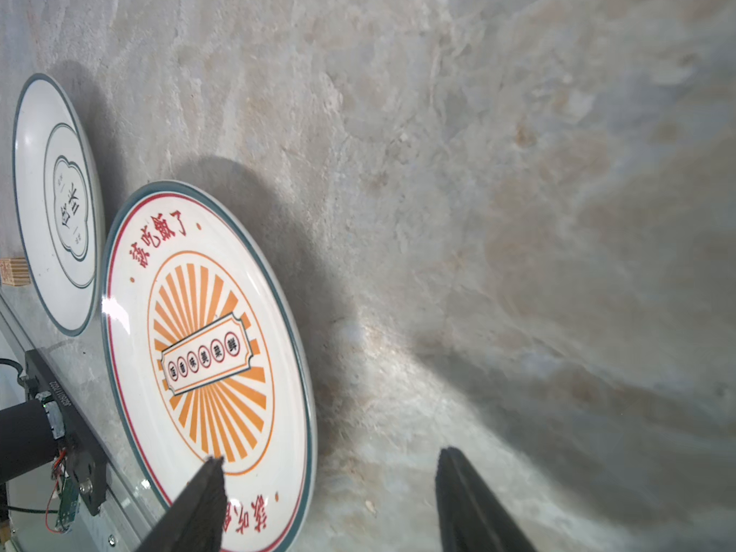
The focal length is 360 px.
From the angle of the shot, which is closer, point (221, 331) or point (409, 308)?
point (409, 308)

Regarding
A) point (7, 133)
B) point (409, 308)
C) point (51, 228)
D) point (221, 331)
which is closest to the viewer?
point (409, 308)

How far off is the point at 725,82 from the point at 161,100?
0.212 meters

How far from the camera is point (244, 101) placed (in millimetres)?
149

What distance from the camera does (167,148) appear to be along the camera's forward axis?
18.3 centimetres

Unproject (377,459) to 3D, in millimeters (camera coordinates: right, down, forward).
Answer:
(2, 64, 138)

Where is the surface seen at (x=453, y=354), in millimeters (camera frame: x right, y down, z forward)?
(25, 23, 117)

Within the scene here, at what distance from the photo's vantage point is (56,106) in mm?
222

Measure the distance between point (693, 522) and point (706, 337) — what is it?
0.040m

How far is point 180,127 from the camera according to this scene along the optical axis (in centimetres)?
17.4

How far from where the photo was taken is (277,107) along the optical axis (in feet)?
0.459

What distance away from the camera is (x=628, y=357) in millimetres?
95

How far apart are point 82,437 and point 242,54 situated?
346 mm

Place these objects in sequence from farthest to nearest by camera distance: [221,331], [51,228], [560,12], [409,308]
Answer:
[51,228] → [221,331] → [409,308] → [560,12]

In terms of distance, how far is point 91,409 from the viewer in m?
0.300

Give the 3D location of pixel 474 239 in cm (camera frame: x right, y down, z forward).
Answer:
(2.9, -1.0, 10.9)

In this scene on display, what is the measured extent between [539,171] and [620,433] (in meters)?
0.063

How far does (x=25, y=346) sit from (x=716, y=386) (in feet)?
1.968

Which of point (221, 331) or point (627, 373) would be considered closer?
point (627, 373)

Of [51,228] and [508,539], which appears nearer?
[508,539]

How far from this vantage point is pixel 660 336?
92 millimetres

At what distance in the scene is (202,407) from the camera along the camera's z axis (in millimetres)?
186

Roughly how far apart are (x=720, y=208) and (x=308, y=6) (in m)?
0.127
